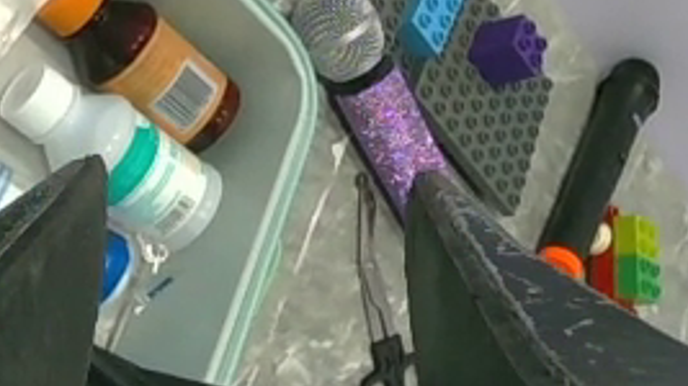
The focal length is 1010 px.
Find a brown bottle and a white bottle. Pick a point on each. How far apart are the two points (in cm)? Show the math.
Brown bottle: pixel (130, 55), depth ~ 44.3 cm
White bottle: pixel (163, 191), depth ~ 43.5 cm
Difference in the image plane ~ 6.1 cm
Depth difference = 44.3 - 43.5 = 0.8 cm
Total distance = sqrt(difference in the image plane**2 + depth difference**2) = sqrt(6.1**2 + 0.8**2) = 6.2 cm
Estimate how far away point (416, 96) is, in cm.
64.1
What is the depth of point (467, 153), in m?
0.668
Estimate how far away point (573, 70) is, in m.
0.847
